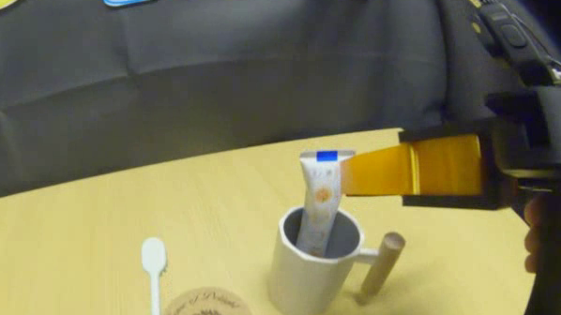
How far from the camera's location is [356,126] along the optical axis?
0.89 meters

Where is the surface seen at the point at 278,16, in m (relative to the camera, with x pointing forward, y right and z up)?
(0.672, 0.033, 0.389)

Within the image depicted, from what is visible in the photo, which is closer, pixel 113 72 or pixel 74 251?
pixel 74 251

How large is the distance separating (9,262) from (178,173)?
345 mm

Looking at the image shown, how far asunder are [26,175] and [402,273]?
0.81m

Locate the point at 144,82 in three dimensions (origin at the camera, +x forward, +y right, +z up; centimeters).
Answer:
(60.1, -27.9, 20.1)

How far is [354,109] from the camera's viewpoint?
865mm

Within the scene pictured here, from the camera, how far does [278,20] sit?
67.6 cm

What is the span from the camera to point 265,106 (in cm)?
75.2

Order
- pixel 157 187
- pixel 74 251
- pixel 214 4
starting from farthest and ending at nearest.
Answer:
1. pixel 214 4
2. pixel 157 187
3. pixel 74 251

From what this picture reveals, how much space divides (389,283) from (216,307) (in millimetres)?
224

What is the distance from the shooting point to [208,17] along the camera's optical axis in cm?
61.0

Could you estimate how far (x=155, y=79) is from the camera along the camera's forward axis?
61.0 cm

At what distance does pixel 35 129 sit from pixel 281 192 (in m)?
0.56

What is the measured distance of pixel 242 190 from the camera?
0.50 m

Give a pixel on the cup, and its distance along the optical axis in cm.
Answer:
[307,279], 24.9 cm

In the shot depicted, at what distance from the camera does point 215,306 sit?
0.28 meters

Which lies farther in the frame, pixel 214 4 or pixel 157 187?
pixel 214 4
